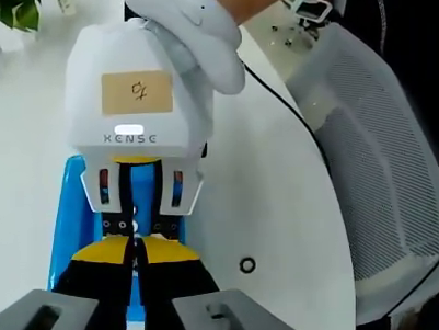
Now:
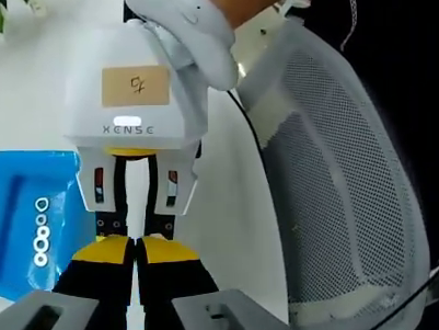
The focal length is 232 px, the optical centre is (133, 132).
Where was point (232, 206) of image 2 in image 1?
[304, 193]
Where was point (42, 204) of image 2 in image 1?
hidden
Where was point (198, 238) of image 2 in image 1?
[283, 224]
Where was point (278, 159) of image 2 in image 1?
[326, 150]
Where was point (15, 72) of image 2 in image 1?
[58, 71]
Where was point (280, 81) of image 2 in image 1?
[325, 79]
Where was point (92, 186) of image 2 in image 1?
moved
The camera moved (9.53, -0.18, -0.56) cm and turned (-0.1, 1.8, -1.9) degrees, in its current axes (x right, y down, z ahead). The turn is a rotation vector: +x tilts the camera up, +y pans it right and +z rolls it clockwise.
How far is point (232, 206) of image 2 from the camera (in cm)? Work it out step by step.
Match in image 1: (304, 193)
Lens distortion: too large to triangulate
Estimated depth ≈ 24.7 cm
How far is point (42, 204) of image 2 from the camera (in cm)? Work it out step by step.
Match in image 1: hidden, so can't triangulate
Estimated depth ≈ 26.1 cm
